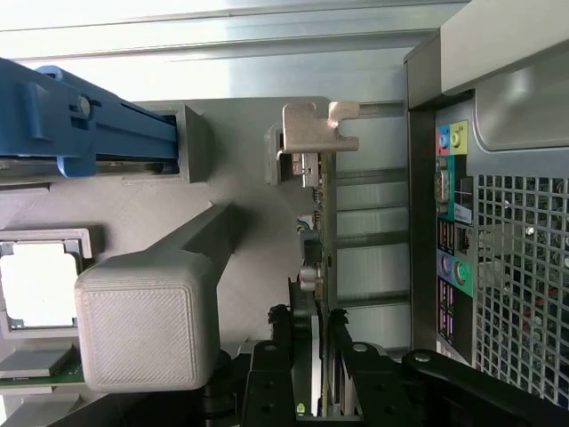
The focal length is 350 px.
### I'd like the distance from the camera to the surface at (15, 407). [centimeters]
22.6 cm

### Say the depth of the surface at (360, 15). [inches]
8.0 in

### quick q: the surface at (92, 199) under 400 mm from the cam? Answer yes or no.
Yes

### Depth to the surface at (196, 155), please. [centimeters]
18.1 cm

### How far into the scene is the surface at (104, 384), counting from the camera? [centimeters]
7.6 cm

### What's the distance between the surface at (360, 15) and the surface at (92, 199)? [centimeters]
19.2 cm

